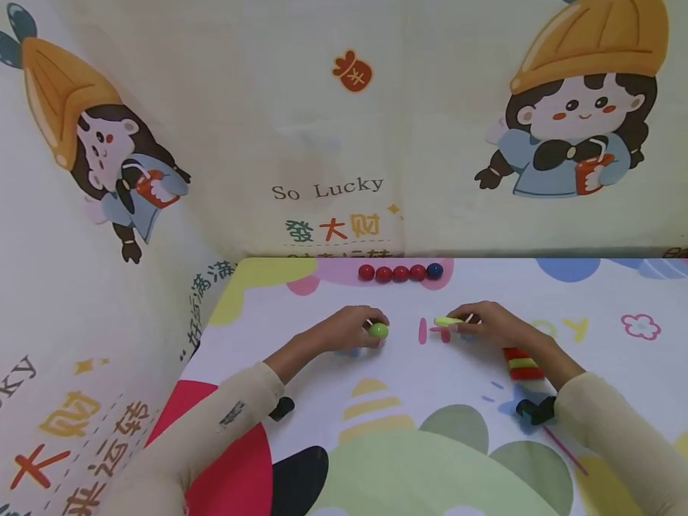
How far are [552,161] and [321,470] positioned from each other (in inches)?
25.66

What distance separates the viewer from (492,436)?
1.567 feet

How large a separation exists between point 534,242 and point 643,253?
0.797ft

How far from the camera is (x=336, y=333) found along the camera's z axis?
511 millimetres

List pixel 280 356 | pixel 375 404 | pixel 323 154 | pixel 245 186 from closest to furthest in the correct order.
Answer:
pixel 280 356, pixel 375 404, pixel 323 154, pixel 245 186

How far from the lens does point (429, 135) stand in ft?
1.936

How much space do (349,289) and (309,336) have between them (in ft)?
0.728

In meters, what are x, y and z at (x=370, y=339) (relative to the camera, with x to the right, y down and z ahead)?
(0.043, 0.145, 0.555)

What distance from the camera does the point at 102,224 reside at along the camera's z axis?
0.571 meters

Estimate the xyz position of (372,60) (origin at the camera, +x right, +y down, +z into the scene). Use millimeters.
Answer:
(42, -322, 510)

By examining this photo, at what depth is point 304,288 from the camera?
74.3 centimetres

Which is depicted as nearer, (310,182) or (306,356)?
(306,356)

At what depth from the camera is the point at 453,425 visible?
0.501m

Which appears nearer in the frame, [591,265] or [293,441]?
[293,441]

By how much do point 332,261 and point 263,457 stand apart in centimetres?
43.0

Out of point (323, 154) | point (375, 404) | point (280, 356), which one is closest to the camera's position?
point (280, 356)

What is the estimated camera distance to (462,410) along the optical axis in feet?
1.683

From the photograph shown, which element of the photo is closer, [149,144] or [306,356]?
[306,356]

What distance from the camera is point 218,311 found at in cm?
74.7

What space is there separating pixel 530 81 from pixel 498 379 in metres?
0.517

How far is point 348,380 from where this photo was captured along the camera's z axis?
1.929ft

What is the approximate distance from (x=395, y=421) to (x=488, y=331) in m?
0.212

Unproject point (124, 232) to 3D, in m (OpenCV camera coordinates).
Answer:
(-0.353, -0.045, 0.617)
